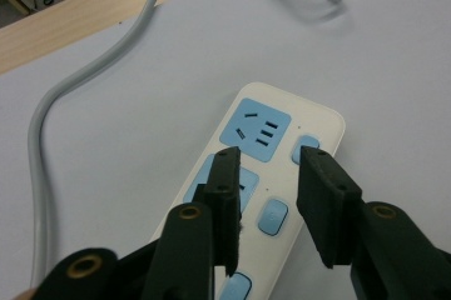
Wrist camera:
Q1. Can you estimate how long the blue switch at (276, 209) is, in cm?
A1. Around 1.8 centimeters.

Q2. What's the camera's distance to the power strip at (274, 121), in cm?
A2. Around 16.6 centimeters.

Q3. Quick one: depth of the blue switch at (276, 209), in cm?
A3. Around 14.7 centimeters.

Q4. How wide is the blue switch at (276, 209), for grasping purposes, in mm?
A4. Around 11 millimeters.

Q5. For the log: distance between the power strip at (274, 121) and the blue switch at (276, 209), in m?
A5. Around 0.053 meters.

